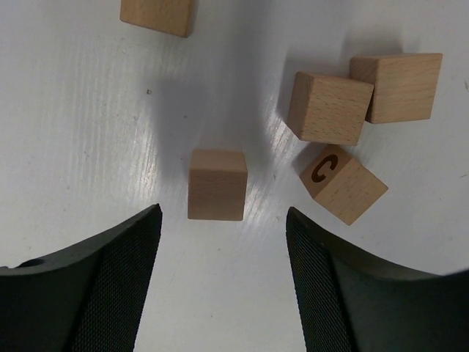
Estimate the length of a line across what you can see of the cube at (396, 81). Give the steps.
True span ~ 3.0 cm
Edge pixels: (395, 55), (399, 121)
Apparent span = sqrt((399 - 395)**2 + (121 - 55)**2) = 66 px
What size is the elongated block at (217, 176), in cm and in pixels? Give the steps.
True span ~ 3.9 cm
Edge pixels: (216, 219), (219, 151)
Apparent span = sqrt((219 - 216)**2 + (219 - 151)**2) = 68 px
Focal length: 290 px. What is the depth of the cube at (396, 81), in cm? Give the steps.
Depth = focal length * true span / apparent span = 290 * 3.0 / 66 = 13.2 cm
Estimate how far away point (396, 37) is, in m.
0.149
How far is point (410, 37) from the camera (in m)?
0.149
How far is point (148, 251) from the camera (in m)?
0.127
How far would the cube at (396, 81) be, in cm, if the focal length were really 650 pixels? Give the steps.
Depth = focal length * true span / apparent span = 650 * 3.0 / 66 = 29.5 cm
